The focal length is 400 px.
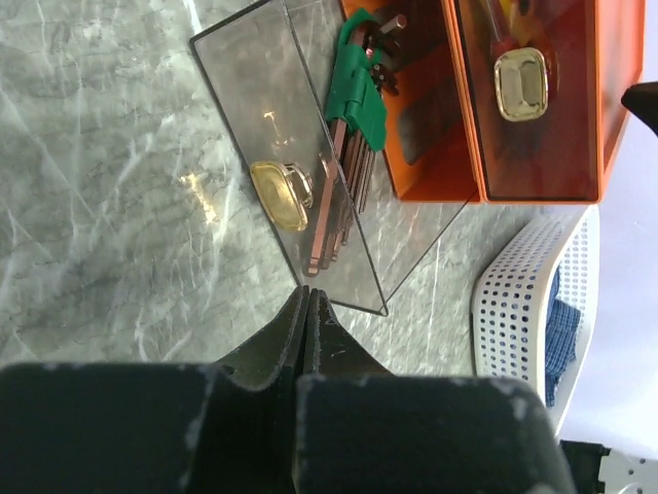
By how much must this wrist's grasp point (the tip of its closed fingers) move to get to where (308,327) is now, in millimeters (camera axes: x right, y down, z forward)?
(1, 3, -44)

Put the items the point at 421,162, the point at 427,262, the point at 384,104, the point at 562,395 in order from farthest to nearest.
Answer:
the point at 562,395, the point at 427,262, the point at 421,162, the point at 384,104

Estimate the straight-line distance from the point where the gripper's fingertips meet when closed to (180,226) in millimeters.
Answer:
89

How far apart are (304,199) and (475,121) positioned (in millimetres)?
140

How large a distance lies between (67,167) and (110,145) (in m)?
0.02

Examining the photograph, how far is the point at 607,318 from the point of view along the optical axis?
0.73m

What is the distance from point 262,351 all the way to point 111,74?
150mm

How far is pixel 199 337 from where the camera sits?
212 mm

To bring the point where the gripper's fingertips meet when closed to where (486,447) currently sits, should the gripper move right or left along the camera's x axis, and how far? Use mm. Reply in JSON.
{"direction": "right", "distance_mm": 18}

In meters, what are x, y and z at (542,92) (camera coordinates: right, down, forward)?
(0.118, -0.086, 0.218)

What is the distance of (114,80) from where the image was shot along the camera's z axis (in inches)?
6.75

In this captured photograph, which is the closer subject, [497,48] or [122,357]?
[122,357]

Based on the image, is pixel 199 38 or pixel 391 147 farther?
pixel 391 147

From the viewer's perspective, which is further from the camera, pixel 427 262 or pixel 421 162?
pixel 427 262

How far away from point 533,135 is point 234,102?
179mm

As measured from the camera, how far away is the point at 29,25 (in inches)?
5.85

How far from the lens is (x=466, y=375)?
48.9 cm

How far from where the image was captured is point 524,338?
16.92 inches

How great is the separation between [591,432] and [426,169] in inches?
30.92

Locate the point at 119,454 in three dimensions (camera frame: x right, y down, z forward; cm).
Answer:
(-1.5, 1.5, 3.0)

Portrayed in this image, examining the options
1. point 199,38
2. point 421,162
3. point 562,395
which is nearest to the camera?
point 199,38

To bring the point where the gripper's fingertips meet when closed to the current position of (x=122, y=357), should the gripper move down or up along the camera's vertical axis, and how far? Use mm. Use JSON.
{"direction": "down", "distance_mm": 32}

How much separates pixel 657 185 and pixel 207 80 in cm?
71.8

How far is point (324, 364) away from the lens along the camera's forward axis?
0.261 feet

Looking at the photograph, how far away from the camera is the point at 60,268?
16.1 cm

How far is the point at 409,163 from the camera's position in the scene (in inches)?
13.46

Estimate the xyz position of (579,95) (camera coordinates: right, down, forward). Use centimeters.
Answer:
(13.9, -8.5, 21.9)
